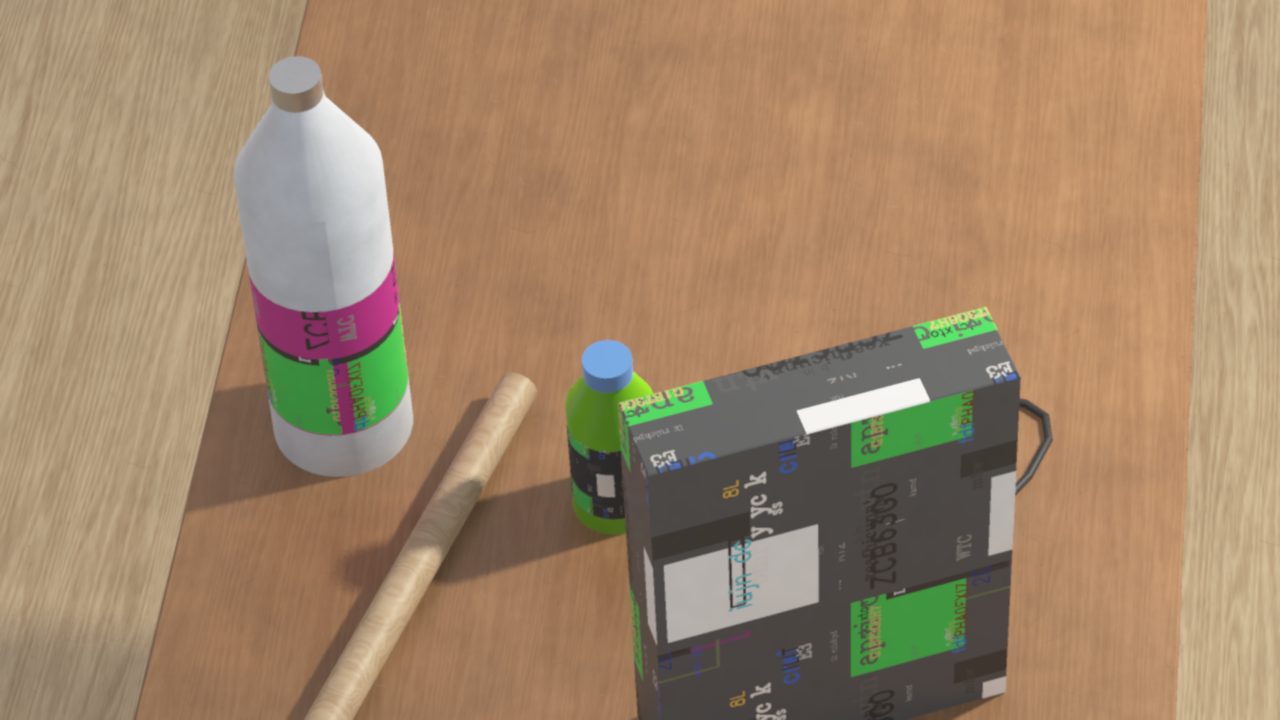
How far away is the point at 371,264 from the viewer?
2507mm

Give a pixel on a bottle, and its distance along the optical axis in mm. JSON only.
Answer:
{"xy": [600, 434], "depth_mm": 2523}

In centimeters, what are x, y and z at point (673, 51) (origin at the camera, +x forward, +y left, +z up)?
(286.6, -2.3, 20.9)

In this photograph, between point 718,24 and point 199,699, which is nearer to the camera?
point 199,699

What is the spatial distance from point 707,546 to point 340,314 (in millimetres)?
326

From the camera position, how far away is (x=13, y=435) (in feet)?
12.821

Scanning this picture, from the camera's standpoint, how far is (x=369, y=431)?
260.7 cm

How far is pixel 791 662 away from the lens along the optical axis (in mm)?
2416

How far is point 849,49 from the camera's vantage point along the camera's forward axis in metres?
2.861

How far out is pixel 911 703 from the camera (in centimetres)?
248.2

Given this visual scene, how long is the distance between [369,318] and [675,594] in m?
0.312

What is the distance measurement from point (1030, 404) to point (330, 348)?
1.457 ft

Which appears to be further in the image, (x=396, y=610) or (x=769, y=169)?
(x=769, y=169)

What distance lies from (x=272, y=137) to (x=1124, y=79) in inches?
26.24

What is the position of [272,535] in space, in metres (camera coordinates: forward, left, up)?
(2.603, 0.227, -0.108)

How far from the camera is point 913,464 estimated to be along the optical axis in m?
2.315

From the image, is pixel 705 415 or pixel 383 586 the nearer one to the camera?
pixel 705 415

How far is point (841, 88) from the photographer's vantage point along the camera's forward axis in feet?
9.308
